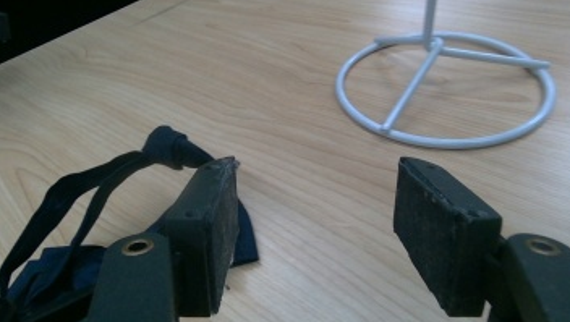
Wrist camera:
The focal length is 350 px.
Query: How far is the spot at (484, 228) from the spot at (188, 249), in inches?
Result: 2 inches
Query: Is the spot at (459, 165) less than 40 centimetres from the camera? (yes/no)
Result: yes
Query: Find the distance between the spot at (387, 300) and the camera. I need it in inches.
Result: 6 inches
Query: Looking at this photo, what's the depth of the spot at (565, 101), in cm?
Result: 21 centimetres
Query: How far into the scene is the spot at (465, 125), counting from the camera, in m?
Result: 0.21 metres
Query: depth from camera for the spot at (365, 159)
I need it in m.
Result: 0.20 metres
